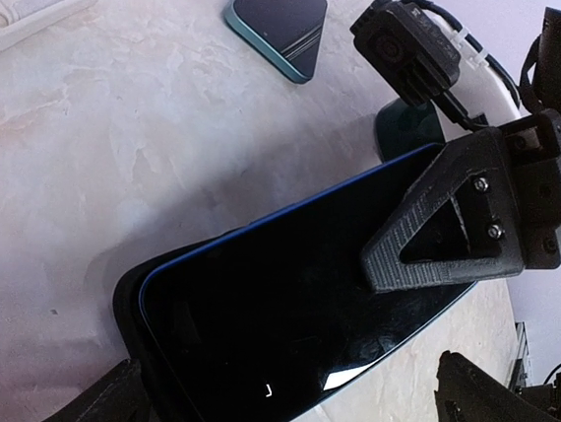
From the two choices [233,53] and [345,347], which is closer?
[345,347]

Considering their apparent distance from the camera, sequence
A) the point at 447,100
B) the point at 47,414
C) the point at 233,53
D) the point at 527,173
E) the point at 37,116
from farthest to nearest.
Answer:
the point at 233,53
the point at 447,100
the point at 527,173
the point at 37,116
the point at 47,414

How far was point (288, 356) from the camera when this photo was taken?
110 mm

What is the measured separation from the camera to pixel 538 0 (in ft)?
1.381

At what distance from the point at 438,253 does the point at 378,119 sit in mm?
166

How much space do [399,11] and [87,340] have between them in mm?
178

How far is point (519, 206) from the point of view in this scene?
5.02 inches

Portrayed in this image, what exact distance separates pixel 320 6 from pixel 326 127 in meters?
0.129

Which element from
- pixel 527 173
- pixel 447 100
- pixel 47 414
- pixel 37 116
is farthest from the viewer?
pixel 447 100

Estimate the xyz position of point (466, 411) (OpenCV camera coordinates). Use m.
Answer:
(0.051, 0.056, 0.076)

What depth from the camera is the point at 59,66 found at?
0.109 meters

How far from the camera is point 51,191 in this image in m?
0.098

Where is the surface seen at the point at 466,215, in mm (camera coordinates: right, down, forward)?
(81, 2, 138)

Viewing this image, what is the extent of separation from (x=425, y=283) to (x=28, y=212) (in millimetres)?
143

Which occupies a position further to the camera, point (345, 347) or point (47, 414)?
point (345, 347)

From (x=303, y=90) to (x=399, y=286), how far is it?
0.147 metres

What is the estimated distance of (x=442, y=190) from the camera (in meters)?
0.126

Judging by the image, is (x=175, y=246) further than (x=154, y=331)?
Yes

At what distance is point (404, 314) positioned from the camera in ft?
0.419

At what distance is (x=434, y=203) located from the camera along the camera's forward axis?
12.5 cm

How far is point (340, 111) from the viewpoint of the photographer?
242 millimetres

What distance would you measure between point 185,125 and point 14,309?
101mm

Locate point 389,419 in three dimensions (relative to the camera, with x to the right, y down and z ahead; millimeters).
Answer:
(67, 130, 183)
